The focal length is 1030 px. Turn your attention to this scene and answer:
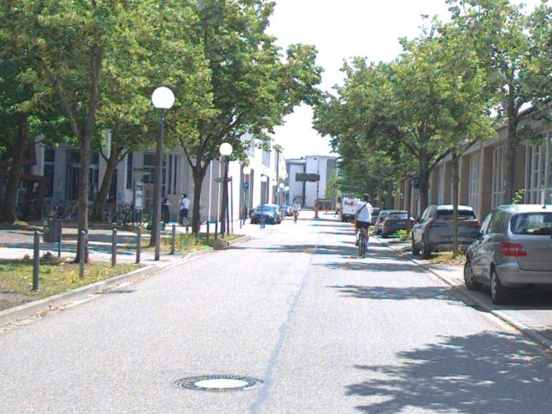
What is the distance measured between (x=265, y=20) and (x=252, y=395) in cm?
3287

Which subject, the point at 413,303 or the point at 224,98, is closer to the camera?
the point at 413,303

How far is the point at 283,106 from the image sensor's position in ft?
139

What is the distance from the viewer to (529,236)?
54.4 ft

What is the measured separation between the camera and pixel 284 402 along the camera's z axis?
26.0 ft

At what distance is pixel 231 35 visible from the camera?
3672cm

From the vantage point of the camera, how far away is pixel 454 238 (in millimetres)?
31597

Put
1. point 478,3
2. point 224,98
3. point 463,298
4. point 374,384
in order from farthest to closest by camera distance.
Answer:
point 224,98
point 478,3
point 463,298
point 374,384

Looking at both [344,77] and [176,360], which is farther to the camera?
[344,77]

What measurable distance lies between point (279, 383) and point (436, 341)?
3.50 m

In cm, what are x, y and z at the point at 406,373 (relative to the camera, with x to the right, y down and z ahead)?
(120, 146, 944)

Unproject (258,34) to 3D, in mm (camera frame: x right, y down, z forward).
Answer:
(-699, -6599, 41519)

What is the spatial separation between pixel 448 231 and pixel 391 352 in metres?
21.4

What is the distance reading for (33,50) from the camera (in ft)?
66.8

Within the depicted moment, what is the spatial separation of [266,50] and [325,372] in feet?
106

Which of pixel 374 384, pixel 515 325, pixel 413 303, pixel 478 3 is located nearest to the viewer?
pixel 374 384

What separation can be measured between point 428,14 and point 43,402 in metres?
33.8

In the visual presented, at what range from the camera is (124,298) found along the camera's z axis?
1617 centimetres

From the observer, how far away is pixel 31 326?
12.2 meters

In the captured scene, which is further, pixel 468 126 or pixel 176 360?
pixel 468 126

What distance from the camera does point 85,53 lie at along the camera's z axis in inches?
832

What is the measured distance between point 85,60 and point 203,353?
12094mm

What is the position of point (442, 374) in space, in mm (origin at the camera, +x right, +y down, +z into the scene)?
(1529, 1466, 9391)
